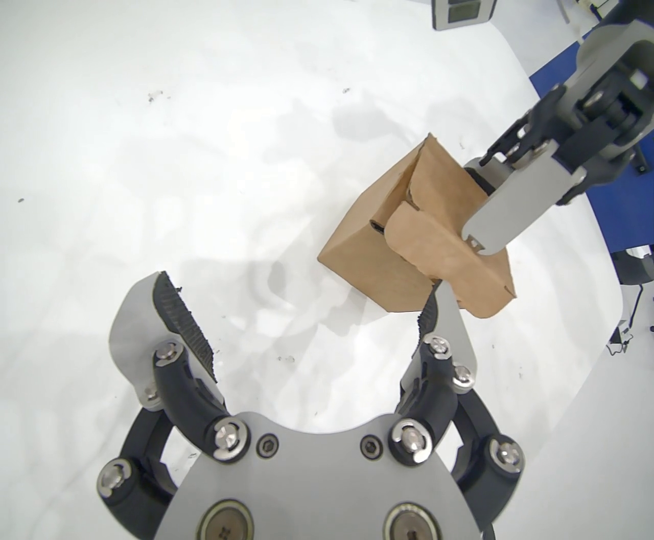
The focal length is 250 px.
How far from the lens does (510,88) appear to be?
1.224ft

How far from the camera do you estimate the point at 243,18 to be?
215 millimetres

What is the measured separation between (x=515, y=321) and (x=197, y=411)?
1.099ft

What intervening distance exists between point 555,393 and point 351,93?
0.424 metres

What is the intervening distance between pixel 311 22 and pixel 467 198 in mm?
264

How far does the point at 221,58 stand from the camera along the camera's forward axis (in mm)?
200

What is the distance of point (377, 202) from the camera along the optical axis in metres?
0.145

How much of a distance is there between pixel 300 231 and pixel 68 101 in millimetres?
187

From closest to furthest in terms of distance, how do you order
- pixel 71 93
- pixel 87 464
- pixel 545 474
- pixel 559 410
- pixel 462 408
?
pixel 462 408 → pixel 87 464 → pixel 71 93 → pixel 545 474 → pixel 559 410

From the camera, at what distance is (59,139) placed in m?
0.147

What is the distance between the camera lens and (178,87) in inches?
7.17

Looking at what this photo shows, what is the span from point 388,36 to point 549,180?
31.4 cm

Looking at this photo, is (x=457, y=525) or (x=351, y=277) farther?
(x=351, y=277)

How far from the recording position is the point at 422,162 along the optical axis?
13.4 centimetres

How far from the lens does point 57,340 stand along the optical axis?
13.0cm

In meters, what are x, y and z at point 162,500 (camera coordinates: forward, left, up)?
(0.057, 0.039, -0.056)

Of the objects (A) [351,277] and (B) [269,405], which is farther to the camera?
(A) [351,277]

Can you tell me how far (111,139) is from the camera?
15.9 cm

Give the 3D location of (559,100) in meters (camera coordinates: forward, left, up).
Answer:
(0.095, -0.105, 0.076)

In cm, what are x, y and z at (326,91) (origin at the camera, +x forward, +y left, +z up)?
(23.4, -0.8, 18.1)

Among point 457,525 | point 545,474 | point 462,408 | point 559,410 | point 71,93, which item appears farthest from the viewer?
point 559,410

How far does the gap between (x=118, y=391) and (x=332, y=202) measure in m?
0.200
